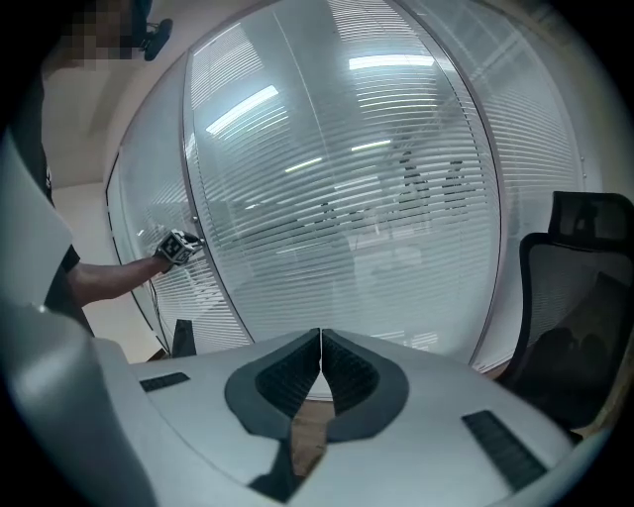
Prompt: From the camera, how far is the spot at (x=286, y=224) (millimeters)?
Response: 441 millimeters

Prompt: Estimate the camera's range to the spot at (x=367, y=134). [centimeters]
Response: 32.7 centimeters

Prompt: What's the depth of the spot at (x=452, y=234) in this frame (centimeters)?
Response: 34.8 centimeters

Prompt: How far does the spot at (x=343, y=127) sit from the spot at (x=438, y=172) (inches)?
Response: 11.3 inches

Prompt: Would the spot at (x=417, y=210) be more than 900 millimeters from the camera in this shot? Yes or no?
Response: No

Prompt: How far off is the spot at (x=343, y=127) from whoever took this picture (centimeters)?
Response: 33.3 centimeters

